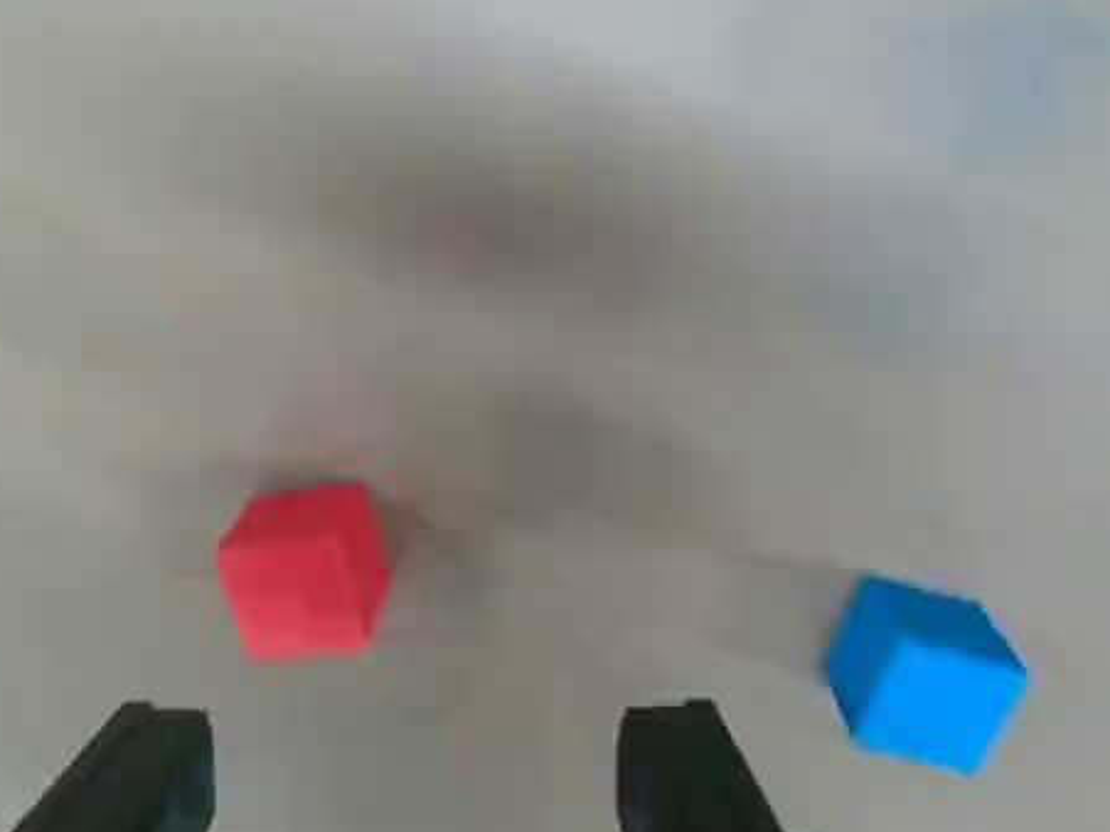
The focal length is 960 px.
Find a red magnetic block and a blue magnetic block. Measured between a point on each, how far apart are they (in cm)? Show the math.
Red magnetic block: pixel (306, 564), depth ≈ 25.1 cm
Blue magnetic block: pixel (926, 675), depth ≈ 24.7 cm
Difference across the image ≈ 16.5 cm
Depth difference = 25.1 − 24.7 = 0.4 cm
Straight-line distance = √(difference across the image² + depth difference²) = √(16.5² + 0.4²) = 16.5 cm
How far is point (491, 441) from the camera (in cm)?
26.7
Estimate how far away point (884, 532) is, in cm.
26.7
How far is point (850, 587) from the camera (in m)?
0.275
